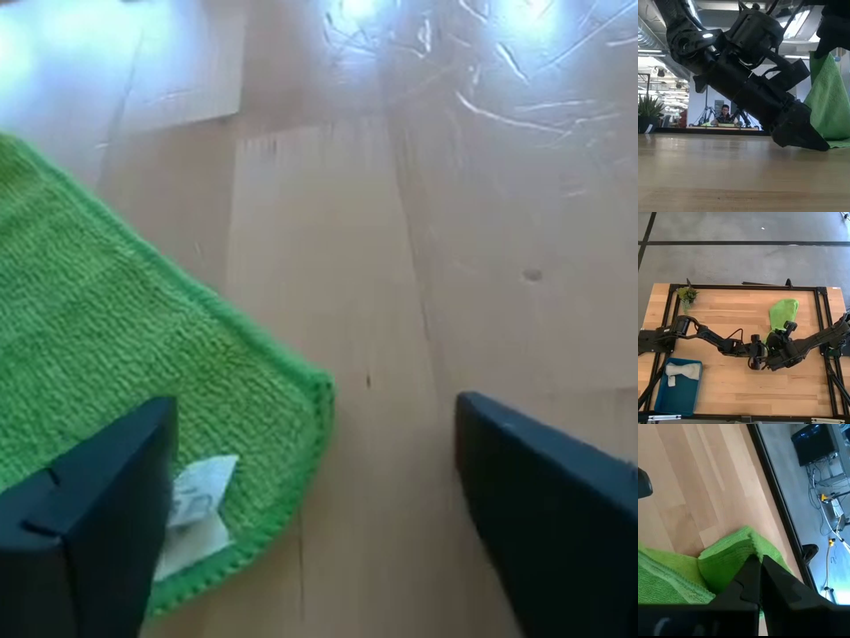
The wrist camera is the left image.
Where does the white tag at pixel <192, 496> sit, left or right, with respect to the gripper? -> left
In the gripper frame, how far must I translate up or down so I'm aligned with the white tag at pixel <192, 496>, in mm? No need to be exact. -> down 11
